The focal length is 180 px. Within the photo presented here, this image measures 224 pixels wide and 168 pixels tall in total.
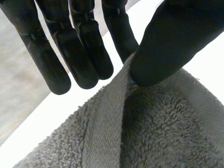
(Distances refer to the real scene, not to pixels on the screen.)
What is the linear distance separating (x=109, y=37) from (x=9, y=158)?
0.495 m

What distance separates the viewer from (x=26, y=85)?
584 mm

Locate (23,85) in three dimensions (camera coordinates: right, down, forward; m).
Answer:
(-0.289, 0.003, 0.579)

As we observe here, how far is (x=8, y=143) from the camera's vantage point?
49.1 centimetres

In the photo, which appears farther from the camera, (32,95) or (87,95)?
(32,95)

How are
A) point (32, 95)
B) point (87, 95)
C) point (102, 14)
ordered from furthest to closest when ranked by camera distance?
point (102, 14) → point (32, 95) → point (87, 95)

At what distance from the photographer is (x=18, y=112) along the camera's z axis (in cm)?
56.3

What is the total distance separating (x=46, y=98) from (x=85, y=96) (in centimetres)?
28.3

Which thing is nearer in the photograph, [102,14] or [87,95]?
[87,95]

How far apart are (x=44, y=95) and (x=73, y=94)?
22.8 centimetres

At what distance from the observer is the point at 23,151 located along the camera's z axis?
0.371 m

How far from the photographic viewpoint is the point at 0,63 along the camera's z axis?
1.784ft

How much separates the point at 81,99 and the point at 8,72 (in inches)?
12.85

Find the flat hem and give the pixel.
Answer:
(103,153)

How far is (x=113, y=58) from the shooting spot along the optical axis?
451 millimetres

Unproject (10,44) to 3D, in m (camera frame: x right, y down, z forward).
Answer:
(-0.322, -0.125, 0.565)

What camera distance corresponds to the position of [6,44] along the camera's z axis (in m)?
0.558

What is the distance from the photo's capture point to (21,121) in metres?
0.566
